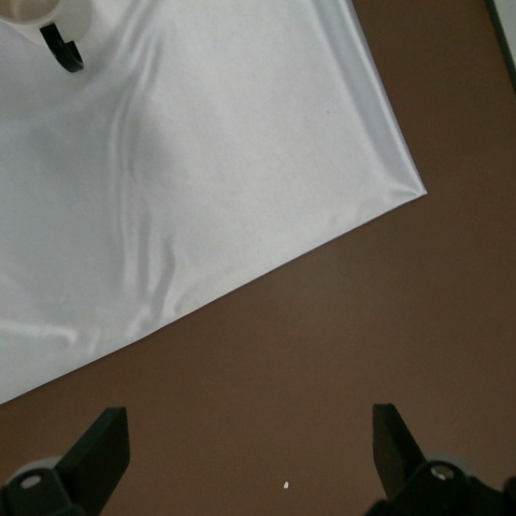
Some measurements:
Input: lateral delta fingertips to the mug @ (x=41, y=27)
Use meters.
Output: 0.214 meters left
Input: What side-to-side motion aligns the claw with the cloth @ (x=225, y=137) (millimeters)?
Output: 52 millimeters left
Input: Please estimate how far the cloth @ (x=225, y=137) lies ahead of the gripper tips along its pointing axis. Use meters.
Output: ~0.369 meters
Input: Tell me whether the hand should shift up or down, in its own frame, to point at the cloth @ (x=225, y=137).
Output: up
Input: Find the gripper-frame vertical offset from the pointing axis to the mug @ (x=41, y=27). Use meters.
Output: 0.254 meters up
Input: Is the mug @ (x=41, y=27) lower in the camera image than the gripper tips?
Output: no
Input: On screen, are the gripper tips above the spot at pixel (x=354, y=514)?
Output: yes
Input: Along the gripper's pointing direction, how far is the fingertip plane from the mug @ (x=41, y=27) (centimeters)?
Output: ~26.4 centimeters
